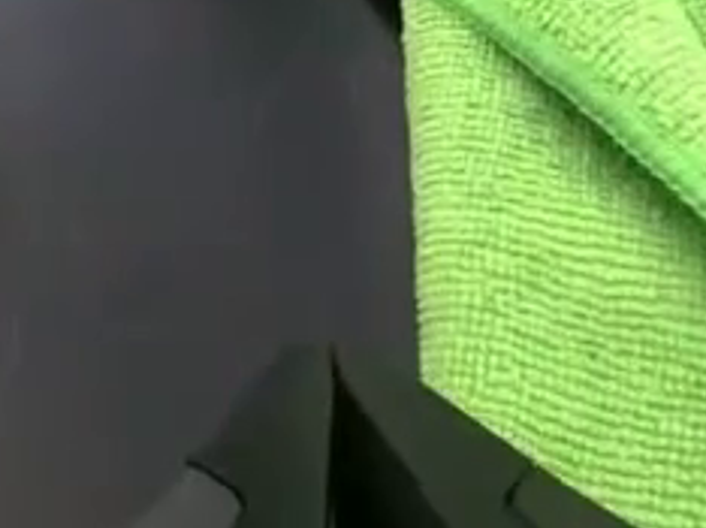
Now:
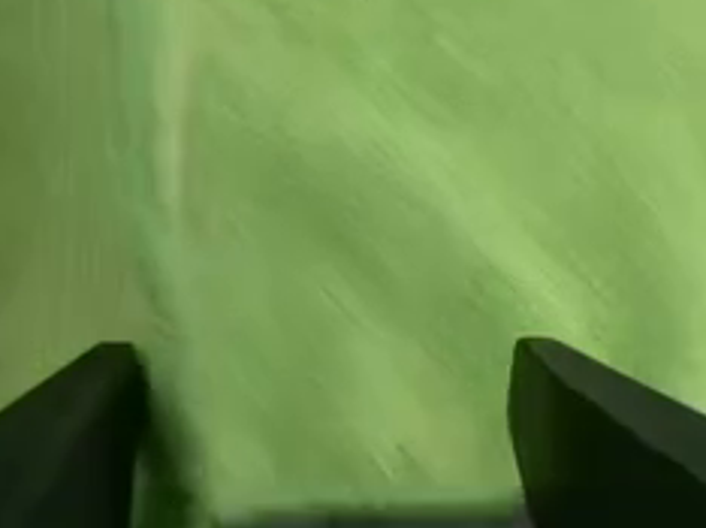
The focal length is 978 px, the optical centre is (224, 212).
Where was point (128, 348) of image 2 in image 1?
on the gripper
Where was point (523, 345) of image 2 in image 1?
on the gripper
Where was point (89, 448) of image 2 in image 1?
on the gripper
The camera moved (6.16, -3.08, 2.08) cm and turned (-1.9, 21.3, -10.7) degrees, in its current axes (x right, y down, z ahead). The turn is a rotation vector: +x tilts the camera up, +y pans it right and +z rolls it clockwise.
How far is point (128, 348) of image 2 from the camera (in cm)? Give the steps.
Same point in image 1: it moves with the camera, so can't triangulate
Depth ≈ 10.3 cm
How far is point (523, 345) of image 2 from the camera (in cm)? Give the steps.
Same point in image 1: it moves with the camera, so can't triangulate
Depth ≈ 10.5 cm
